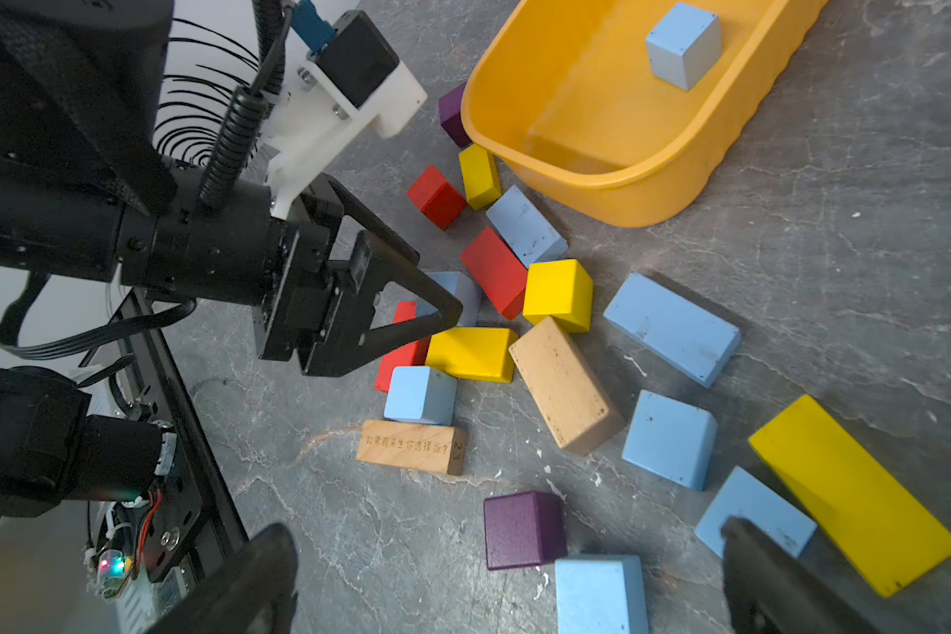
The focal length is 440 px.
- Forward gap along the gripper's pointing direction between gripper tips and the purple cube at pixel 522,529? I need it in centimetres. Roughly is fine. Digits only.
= 7
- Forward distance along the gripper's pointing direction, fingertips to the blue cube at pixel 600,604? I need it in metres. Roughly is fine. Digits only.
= 0.04
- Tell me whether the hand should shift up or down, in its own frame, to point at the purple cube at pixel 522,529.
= down
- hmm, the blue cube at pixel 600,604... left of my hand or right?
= right
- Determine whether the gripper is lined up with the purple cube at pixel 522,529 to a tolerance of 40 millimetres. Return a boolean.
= false
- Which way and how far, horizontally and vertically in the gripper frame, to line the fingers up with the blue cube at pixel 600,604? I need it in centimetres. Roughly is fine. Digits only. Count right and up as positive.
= 4, -9
